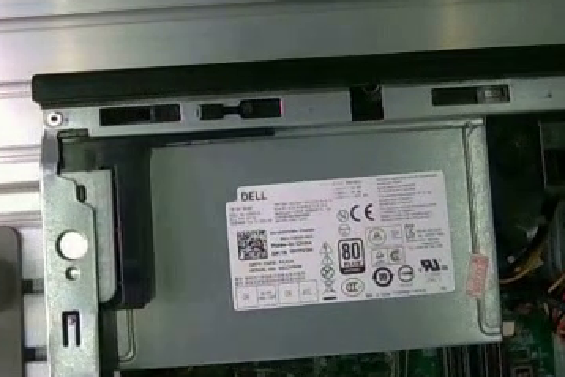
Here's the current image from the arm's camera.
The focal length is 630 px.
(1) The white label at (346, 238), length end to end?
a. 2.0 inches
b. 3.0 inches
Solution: b. 3.0 inches
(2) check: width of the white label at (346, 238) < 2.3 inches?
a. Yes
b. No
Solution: a. Yes
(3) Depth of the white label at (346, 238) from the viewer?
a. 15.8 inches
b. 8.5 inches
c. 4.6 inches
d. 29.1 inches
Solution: b. 8.5 inches
